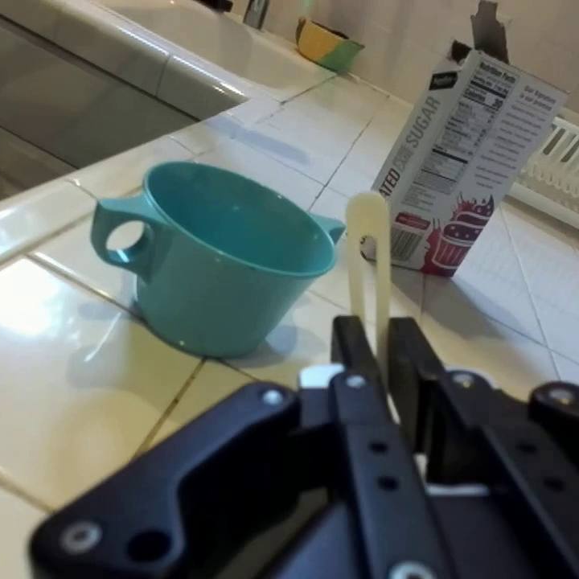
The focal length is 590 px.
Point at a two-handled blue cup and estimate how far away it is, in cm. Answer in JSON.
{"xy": [203, 250], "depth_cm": 23.6}
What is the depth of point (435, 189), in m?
0.445
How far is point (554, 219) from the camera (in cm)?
92.4
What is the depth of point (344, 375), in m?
0.129
